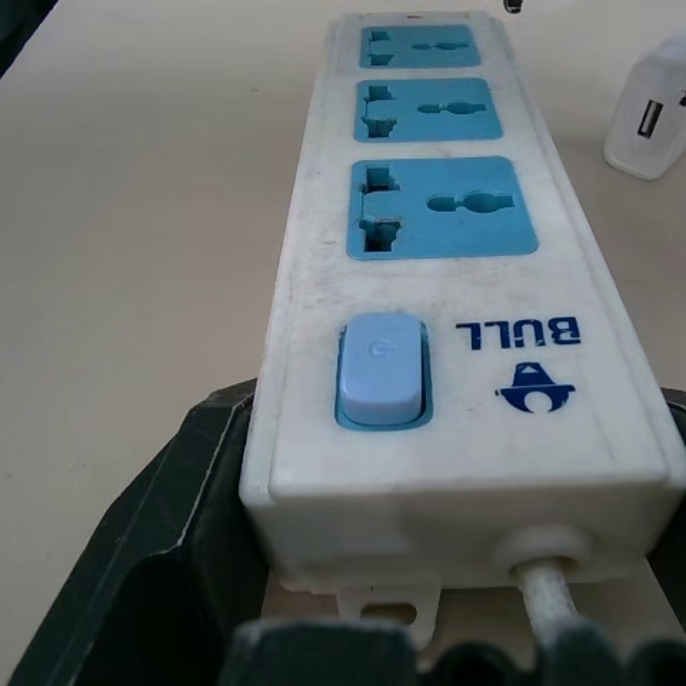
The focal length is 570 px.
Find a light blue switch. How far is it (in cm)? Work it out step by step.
Position in the image: (382, 370)
Edge pixels: (337, 370), (428, 370)
Span in pixels = 428 - 337 = 91 px
Actual span ≈ 1.1 cm
Depth = focal length · actual span / span in pixels = 570 · 1.1 / 91 = 6.9 cm
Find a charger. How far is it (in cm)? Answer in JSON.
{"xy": [656, 129], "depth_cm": 17.4}
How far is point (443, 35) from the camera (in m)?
0.16
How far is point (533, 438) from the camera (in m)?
0.07
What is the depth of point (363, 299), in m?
0.08
